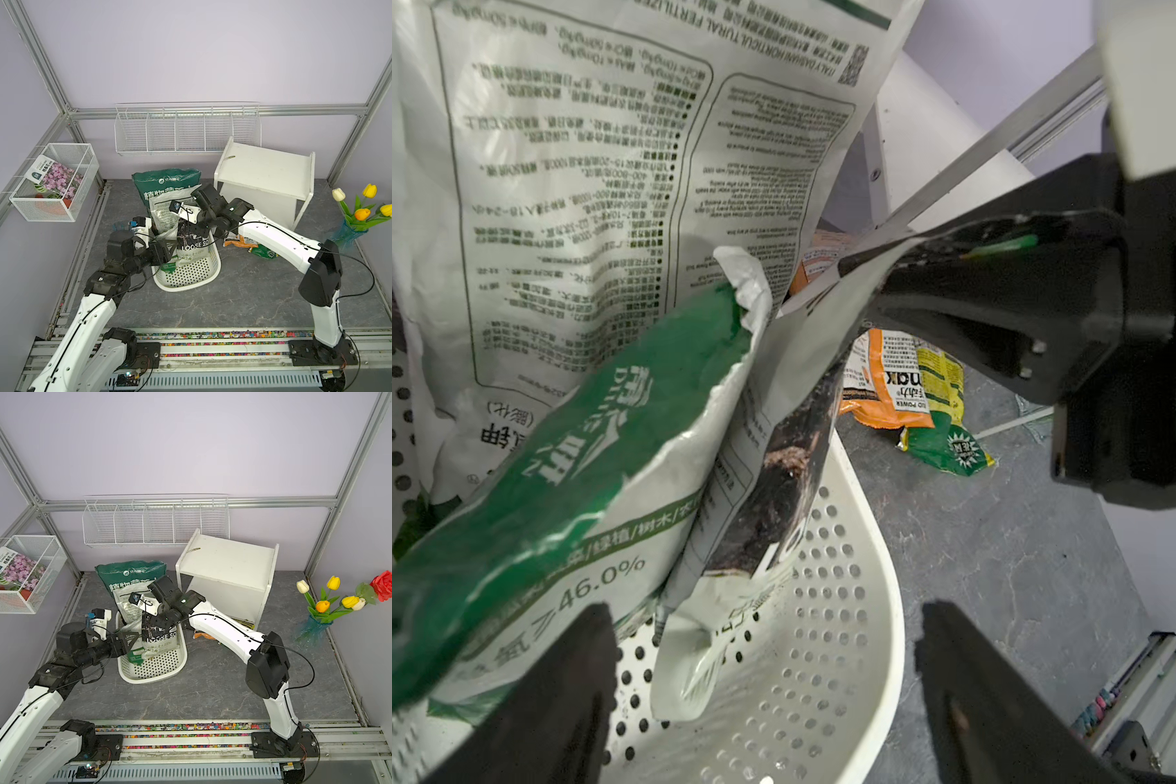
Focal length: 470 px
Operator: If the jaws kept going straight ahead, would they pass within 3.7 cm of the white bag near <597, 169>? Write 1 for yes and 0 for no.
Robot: 0
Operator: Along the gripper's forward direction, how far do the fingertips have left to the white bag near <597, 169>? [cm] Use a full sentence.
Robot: Along where the gripper points, the separation between its tips and the white bag near <597, 169> is 9.2 cm.
